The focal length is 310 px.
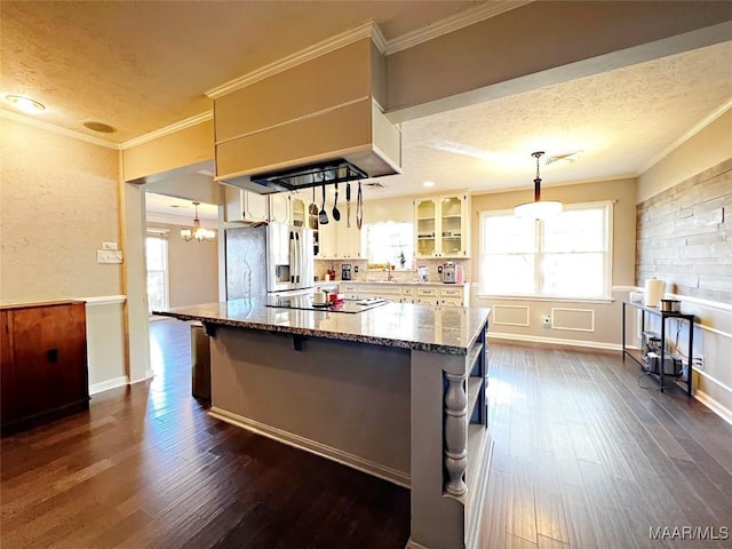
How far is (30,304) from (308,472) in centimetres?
262

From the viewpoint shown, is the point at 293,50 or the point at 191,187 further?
the point at 191,187

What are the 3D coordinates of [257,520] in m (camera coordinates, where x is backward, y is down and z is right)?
(-1.51, 1.21, -0.53)

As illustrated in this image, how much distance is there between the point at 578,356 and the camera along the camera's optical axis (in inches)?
162

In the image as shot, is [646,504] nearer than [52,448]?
Yes

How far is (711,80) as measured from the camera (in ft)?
6.79

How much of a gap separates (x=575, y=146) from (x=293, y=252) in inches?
141

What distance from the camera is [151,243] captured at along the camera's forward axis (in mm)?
6871

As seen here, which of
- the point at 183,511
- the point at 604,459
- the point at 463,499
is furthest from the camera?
the point at 604,459

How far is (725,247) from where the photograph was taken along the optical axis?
2426mm

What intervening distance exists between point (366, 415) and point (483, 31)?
84.9 inches

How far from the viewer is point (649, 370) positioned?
3262 mm

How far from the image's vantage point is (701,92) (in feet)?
7.23

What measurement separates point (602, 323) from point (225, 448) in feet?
16.2

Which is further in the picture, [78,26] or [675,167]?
[675,167]

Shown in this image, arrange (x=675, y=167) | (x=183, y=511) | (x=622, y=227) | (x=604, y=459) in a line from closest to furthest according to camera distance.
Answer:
1. (x=183, y=511)
2. (x=604, y=459)
3. (x=675, y=167)
4. (x=622, y=227)

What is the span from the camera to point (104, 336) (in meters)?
3.11

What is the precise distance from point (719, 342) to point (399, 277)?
386cm

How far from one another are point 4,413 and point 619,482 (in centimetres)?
421

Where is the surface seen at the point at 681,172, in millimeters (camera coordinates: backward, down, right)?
(-3104, -1033, 3181)

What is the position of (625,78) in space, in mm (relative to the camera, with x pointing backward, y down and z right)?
(-2025, -1292, 1707)

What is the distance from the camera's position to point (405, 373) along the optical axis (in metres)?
1.74

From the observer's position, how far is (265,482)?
5.88ft
